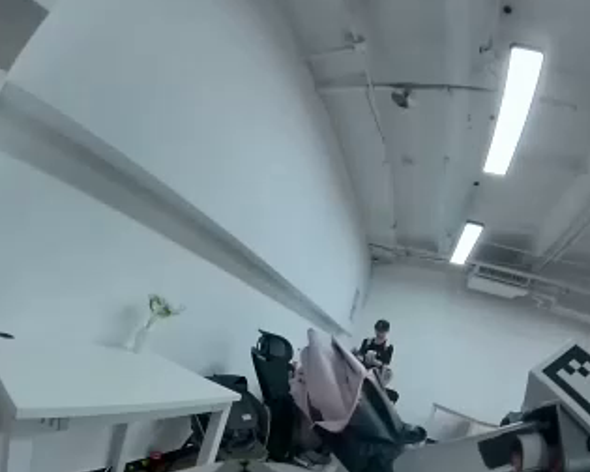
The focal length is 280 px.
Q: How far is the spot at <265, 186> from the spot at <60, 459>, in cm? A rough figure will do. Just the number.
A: 189
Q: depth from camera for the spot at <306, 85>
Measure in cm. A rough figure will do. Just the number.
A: 238
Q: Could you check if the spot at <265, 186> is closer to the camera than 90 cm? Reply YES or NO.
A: NO.
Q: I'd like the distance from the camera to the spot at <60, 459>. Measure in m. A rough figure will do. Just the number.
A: 0.69
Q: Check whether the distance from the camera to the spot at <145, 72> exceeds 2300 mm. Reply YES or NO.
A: NO.
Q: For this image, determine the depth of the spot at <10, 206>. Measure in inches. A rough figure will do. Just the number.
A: 27
